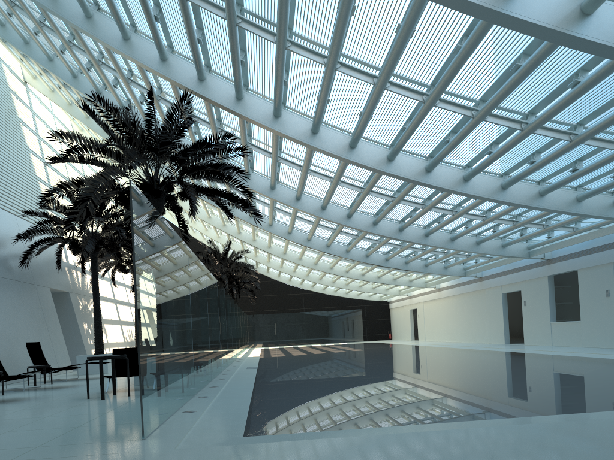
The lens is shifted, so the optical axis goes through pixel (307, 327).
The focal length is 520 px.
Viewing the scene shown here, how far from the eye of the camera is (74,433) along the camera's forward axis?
19.4 feet

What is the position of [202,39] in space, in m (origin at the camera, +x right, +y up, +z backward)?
(-2.21, 6.09, -11.05)

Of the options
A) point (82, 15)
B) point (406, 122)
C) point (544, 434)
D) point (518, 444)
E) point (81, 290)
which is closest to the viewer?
point (518, 444)

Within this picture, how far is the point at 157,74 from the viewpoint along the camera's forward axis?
39.9 feet

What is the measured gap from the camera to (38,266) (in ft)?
62.8

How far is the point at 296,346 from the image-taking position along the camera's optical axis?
134 feet

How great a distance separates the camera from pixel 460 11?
21.3ft

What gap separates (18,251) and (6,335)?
3.90 m

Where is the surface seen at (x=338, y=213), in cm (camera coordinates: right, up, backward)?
(111, 402, -1847)

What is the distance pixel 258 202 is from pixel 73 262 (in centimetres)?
887

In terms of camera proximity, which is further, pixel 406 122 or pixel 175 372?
pixel 406 122

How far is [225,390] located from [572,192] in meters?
9.65

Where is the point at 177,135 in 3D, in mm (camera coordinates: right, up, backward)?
(-2959, 4404, -11971)

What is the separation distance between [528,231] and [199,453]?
16.4 metres

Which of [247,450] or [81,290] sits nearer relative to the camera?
[247,450]

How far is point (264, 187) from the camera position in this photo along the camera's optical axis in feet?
59.9

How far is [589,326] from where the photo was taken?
17.1 meters

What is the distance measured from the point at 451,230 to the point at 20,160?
657 inches

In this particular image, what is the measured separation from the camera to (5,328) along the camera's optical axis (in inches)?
607

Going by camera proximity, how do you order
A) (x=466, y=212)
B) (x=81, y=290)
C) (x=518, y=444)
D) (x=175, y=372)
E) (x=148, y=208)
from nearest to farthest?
(x=518, y=444) < (x=148, y=208) < (x=175, y=372) < (x=466, y=212) < (x=81, y=290)

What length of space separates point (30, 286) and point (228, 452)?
643 inches

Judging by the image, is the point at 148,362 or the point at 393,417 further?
the point at 393,417

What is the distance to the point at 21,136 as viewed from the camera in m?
21.2
